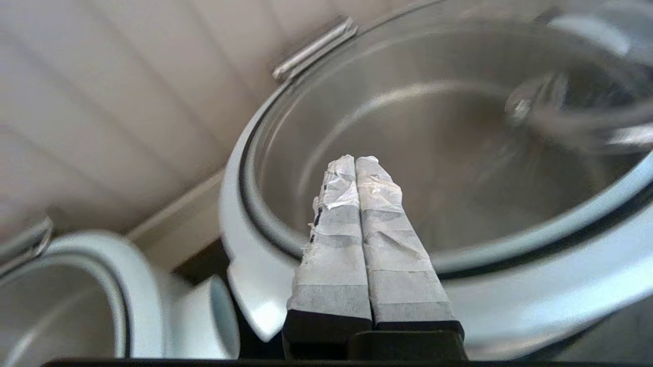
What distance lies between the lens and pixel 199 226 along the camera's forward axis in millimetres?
462

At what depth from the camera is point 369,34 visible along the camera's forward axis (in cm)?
39.4

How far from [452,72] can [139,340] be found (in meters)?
0.401

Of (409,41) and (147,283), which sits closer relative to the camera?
(147,283)

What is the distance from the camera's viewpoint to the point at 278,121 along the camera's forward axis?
1.202 ft

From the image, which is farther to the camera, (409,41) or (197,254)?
(197,254)

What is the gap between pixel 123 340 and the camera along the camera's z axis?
0.848ft

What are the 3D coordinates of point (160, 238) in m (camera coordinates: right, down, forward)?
(-0.238, 0.071, 0.475)

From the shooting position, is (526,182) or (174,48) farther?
(174,48)

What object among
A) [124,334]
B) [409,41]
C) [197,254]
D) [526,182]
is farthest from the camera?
[197,254]

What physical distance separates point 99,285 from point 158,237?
0.530 ft

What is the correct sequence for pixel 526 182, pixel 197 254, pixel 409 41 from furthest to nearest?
1. pixel 197 254
2. pixel 409 41
3. pixel 526 182

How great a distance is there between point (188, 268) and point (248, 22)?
1.040 feet

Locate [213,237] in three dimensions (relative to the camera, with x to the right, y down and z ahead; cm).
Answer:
(-15.2, 6.4, 44.5)

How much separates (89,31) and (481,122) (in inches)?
16.48

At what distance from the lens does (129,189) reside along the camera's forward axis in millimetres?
458

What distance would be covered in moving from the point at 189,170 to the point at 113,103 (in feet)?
0.435

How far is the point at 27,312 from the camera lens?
37.2cm

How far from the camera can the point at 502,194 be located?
0.331 meters

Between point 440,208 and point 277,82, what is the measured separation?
27.4 cm

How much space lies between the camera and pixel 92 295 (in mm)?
391

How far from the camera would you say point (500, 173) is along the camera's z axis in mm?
342

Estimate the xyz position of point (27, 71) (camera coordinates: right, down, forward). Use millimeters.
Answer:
(-296, -117, 327)
